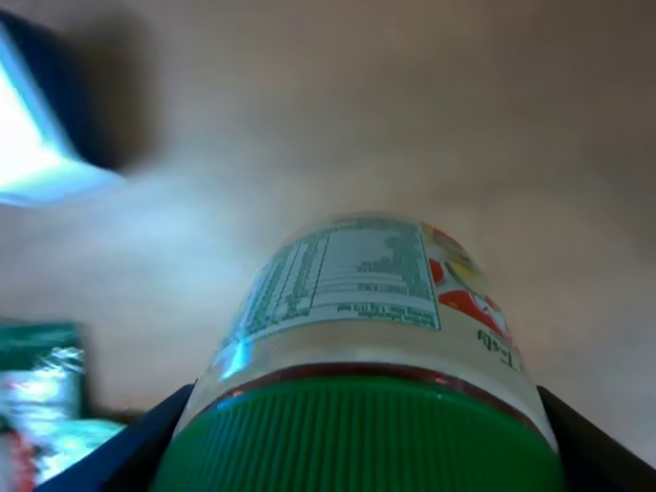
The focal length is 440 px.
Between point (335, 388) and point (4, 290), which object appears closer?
point (335, 388)

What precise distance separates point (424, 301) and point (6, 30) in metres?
0.338

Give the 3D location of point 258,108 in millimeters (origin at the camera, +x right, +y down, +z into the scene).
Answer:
(-46, -93, 305)

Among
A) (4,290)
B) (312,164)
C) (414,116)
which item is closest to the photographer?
(414,116)

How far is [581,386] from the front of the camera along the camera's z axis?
27.1 centimetres

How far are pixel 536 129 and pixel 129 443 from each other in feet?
0.867

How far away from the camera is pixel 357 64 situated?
11.10 inches

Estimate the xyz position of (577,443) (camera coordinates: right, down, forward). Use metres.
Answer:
(0.038, 0.030, 0.063)

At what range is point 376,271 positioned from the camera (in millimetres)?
80

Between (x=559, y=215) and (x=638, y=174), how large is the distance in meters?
0.050

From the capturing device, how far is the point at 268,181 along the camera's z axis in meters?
0.311

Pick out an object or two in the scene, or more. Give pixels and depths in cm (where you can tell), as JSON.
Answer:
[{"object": "green ribbed lid", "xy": [364, 438], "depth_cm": 5.5}, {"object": "clear jar", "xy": [371, 308]}]

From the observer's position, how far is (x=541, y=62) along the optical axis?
25.1 cm

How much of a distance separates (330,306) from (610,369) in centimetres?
27.0

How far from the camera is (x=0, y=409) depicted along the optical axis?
1.275 feet

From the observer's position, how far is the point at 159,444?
0.226 feet

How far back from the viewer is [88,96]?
0.341 metres

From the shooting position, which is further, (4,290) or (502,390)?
(4,290)
